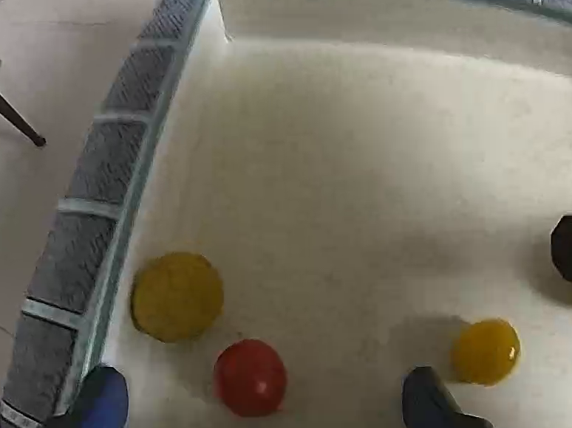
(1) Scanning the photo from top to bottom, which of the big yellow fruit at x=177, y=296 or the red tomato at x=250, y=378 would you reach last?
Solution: the red tomato
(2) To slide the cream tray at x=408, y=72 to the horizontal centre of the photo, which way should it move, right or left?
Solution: left
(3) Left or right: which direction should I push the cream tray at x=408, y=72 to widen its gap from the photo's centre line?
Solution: right
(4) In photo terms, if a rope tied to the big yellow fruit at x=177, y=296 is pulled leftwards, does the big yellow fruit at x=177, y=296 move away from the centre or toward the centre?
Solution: away from the centre
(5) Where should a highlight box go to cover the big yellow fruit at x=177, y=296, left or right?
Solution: left
